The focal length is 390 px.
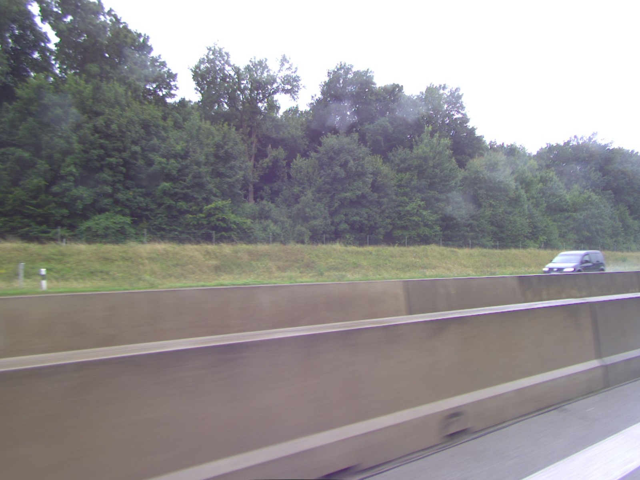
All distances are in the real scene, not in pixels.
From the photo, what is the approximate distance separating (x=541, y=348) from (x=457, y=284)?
3.94 metres

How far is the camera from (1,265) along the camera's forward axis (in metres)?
20.3

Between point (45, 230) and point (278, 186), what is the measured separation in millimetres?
32534

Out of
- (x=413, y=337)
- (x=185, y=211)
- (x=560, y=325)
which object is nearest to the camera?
(x=413, y=337)

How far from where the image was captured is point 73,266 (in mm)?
22129

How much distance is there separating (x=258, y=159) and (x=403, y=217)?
72.5ft

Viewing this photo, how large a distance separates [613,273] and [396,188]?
43.3 metres

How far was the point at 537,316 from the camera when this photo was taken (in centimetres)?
394

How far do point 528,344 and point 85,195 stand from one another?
116ft

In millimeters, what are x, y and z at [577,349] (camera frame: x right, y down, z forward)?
(2753, 1122, 4358)

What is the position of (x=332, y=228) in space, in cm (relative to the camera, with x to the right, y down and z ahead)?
(141, -137, 4785)

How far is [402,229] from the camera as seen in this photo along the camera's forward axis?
169 feet

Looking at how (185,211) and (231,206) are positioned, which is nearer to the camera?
(185,211)

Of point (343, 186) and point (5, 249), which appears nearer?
point (5, 249)

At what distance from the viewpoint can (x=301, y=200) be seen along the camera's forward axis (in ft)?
147

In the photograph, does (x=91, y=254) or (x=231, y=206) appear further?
(x=231, y=206)

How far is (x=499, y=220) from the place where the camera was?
62416mm

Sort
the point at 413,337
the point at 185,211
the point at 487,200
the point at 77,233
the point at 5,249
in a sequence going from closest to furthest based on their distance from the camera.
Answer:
1. the point at 413,337
2. the point at 5,249
3. the point at 77,233
4. the point at 185,211
5. the point at 487,200

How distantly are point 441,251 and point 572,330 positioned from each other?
3785 centimetres

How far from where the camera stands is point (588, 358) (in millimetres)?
4429

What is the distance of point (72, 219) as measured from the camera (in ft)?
105

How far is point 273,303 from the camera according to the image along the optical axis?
18.4ft

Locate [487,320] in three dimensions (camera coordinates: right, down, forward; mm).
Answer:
(1466, 680, 3546)
